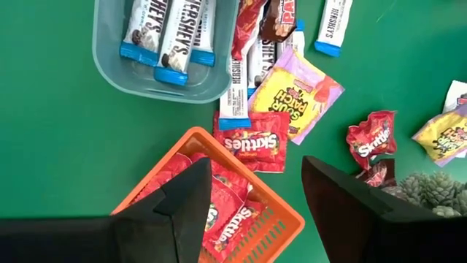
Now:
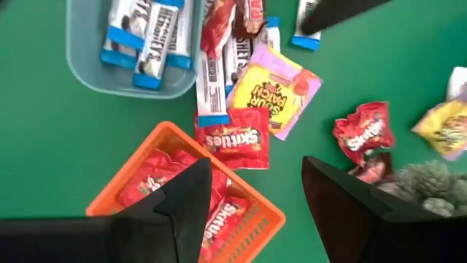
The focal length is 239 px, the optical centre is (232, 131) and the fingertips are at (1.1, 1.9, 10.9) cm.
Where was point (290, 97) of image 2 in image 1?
[311, 103]
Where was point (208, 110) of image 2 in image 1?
[230, 113]
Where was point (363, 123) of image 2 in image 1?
[374, 131]
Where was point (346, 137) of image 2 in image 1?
[358, 144]
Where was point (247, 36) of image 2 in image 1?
[274, 39]
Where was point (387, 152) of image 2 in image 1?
[391, 158]
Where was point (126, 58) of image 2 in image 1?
[145, 52]
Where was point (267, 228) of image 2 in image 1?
[285, 231]
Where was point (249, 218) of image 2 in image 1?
[263, 220]
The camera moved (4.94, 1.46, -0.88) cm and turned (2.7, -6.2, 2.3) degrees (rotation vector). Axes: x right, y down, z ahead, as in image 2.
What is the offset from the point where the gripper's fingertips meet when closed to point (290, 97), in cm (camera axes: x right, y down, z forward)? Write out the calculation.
Match in image 1: (311, 103)
Lens distortion: small
Without the rotation = (311, 103) rotated by (-2.7, 6.2, -2.3) degrees = (339, 110)
Disparity in x = 339 - 290 = 49 px
Pixels from centre = 339 - 232 = 107 px
Depth = (focal length × move right - pixels from centre × move ahead) / disparity = (239 × 4.94 - 107 × (-0.88)) / 49 = (1180.66 - (-94.16)) / 49 = 1274.82 / 49 = 26.0 cm
Right of the camera = (x - centre x) × depth / focal length = (290 - 232) × 26.0 / 239 = 6.3 cm
Down from the camera = (y - centre y) × depth / focal length = (97 - 131) × 26.0 / 239 = -3.7 cm
Offset = (right, down, depth) - fingertips = (6.3, -3.7, 26.0) - (1.1, 1.9, 10.9) = (5.2, -5.6, 15.1) cm
Between the fingers? no
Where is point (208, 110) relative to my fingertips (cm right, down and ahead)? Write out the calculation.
Match in image 1: (230, 113)
Lens distortion: small
Without the rotation = (230, 113) rotated by (-2.7, 6.2, -2.3) degrees = (255, 124)
Disparity in x = 255 - 208 = 47 px
Pixels from centre = 255 - 232 = 23 px
Depth = (focal length × move right - pixels from centre × move ahead) / disparity = (239 × 4.94 - 23 × (-0.88)) / 47 = (1180.66 - (-20.24)) / 47 = 1200.9 / 47 = 25.6 cm
Right of the camera = (x - centre x) × depth / focal length = (208 - 232) × 25.6 / 239 = -2.6 cm
Down from the camera = (y - centre y) × depth / focal length = (110 - 131) × 25.6 / 239 = -2.2 cm
Offset = (right, down, depth) - fingertips = (-2.6, -2.2, 25.6) - (1.1, 1.9, 10.9) = (-3.7, -4.1, 14.7) cm
Between the fingers? no
